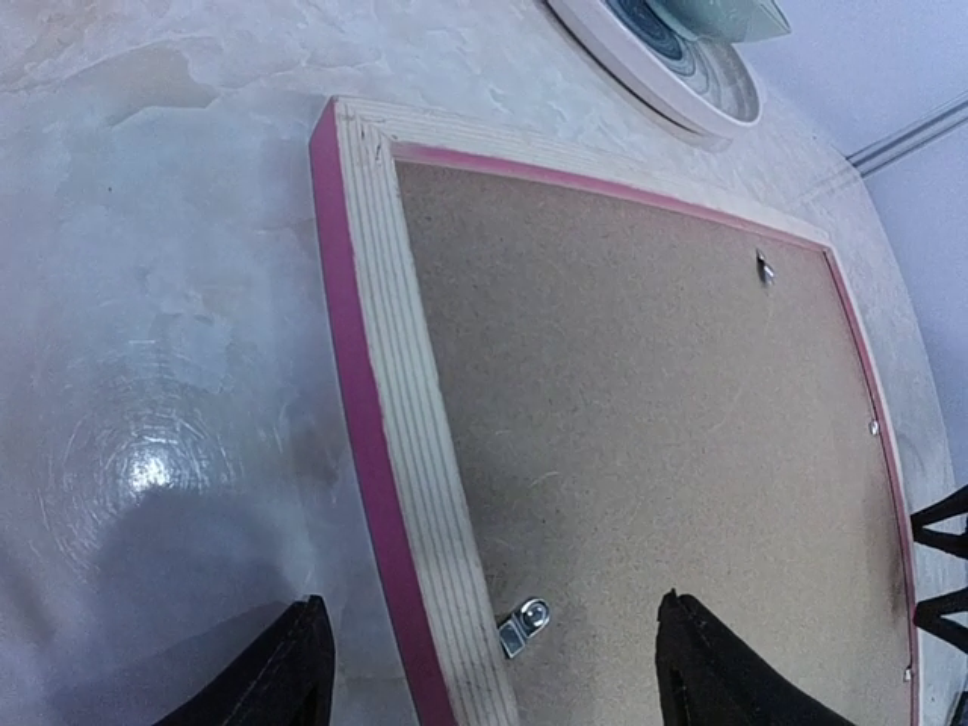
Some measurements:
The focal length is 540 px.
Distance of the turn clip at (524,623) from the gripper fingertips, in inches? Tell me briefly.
My estimate: 1.0 inches.

